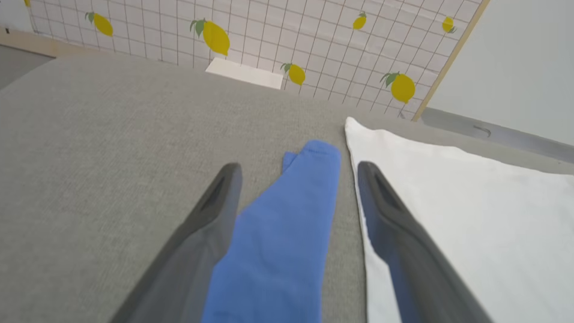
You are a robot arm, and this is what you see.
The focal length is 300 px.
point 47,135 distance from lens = 28.1 centimeters
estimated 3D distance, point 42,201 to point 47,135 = 8.5 centimeters
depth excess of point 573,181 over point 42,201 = 19.3 centimeters
